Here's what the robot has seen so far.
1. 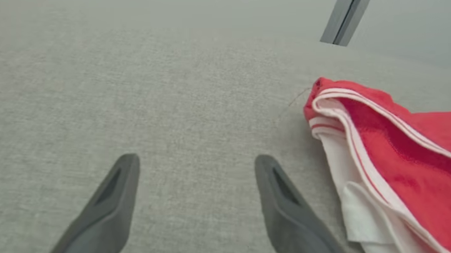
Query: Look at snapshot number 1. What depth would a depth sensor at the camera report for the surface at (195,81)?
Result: 247 mm
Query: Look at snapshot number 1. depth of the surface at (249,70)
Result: 277 mm
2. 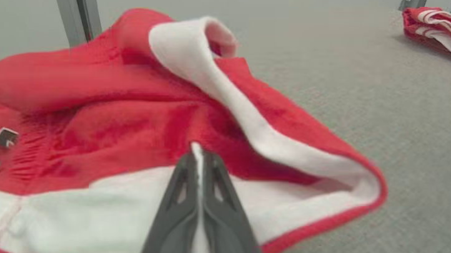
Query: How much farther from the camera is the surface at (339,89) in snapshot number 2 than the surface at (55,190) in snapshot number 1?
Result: 108 mm
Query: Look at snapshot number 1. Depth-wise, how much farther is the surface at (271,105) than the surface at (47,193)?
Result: 92 mm
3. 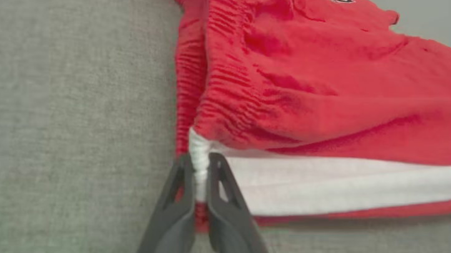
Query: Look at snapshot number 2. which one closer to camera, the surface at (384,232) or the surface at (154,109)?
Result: The surface at (154,109)
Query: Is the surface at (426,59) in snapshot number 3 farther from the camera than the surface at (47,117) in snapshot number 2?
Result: Yep
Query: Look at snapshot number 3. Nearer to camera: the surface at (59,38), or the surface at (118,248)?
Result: The surface at (118,248)
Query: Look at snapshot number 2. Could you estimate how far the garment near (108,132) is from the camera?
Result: 130 mm
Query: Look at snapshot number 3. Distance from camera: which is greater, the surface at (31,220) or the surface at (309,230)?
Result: The surface at (309,230)
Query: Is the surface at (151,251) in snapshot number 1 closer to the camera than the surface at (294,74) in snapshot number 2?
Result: Yep
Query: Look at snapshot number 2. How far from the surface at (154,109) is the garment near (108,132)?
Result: 23 mm
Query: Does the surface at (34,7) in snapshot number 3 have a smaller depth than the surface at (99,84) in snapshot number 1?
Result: Yep
